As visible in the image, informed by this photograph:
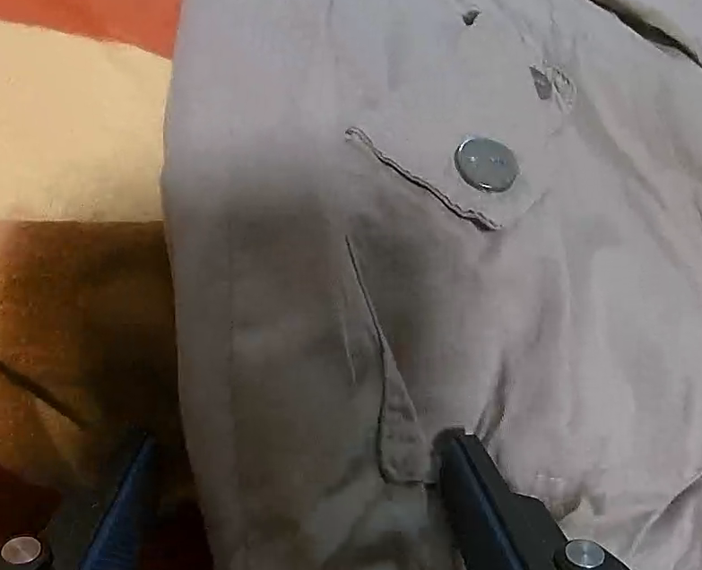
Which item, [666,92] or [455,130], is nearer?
[455,130]

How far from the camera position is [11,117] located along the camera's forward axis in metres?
0.12

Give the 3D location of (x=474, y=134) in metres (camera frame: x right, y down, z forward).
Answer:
(0.033, -0.039, 0.139)

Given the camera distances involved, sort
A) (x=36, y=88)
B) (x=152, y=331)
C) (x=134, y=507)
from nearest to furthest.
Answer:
(x=134, y=507) → (x=152, y=331) → (x=36, y=88)

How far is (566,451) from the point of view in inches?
4.50

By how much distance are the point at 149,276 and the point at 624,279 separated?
12.1 cm

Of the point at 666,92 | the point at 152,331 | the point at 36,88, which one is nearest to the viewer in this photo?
the point at 152,331

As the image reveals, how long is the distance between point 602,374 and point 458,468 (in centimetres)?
5.0

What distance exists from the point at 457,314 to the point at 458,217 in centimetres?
2.4

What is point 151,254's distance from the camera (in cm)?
11.7

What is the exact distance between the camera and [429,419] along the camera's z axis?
0.350 feet

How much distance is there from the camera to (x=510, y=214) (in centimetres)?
12.8

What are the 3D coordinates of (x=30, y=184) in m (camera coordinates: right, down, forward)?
(-0.078, -0.026, 0.118)

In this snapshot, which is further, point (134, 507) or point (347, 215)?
point (347, 215)

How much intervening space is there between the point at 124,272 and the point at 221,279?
0.03 m

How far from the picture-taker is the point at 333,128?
0.13 meters

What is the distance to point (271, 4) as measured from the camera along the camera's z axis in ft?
0.48

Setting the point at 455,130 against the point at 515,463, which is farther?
the point at 455,130

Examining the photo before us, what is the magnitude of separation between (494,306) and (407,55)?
0.264ft

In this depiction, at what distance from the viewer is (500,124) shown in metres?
0.15

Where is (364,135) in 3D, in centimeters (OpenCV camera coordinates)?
(0.4, -3.5, 12.8)

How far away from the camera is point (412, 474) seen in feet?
0.33
